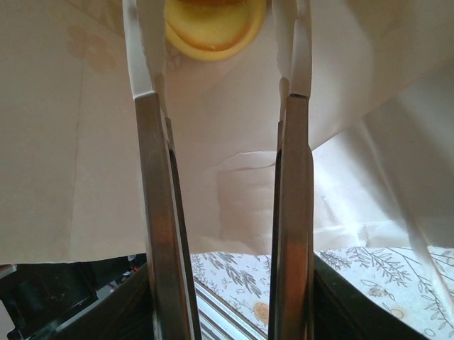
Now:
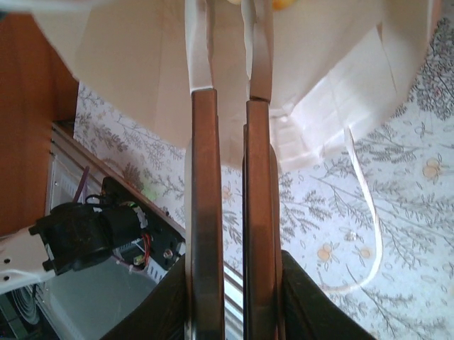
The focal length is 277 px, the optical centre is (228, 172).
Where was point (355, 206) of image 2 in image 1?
[381, 257]
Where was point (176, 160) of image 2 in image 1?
hidden
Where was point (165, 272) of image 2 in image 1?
hidden
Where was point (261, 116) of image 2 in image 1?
moved
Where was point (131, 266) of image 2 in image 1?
hidden
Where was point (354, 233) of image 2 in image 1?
[381, 288]
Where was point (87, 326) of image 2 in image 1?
out of view
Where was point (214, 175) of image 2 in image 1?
moved
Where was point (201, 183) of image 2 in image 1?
moved
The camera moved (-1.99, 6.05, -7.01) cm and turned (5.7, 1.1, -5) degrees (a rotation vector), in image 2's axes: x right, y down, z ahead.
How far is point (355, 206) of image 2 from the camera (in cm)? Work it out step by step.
Same point in image 1: (381, 257)
Lens distortion: small
Without the rotation = (381, 257) rotated by (-5.7, -1.1, 5) degrees = (371, 301)
Shift in y = 301 − 206 = 95 px
Pixels from centre = 301 − 172 = 129 px
Depth = (focal length × move down − pixels from centre × move ahead) ÷ shift = (277 × 6.05 − 129 × (-7.01)) ÷ 95 = (1675.85 − (-904.29)) ÷ 95 = 2580.14 ÷ 95 = 27.2 cm
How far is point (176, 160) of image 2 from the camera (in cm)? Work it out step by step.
Same point in image 1: hidden, so can't triangulate
Depth ≈ 40.5 cm
